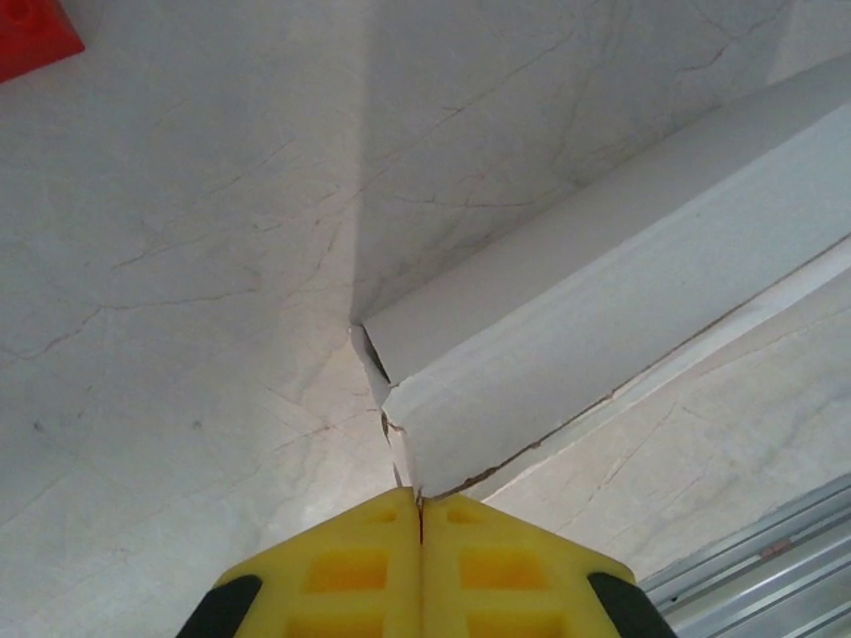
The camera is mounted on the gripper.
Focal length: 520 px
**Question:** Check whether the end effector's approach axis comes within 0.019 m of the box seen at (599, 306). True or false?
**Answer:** false

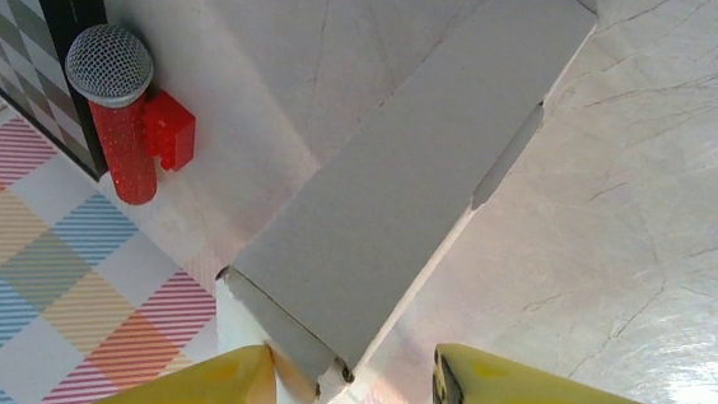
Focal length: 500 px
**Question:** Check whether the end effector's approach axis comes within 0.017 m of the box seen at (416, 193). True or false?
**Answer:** false

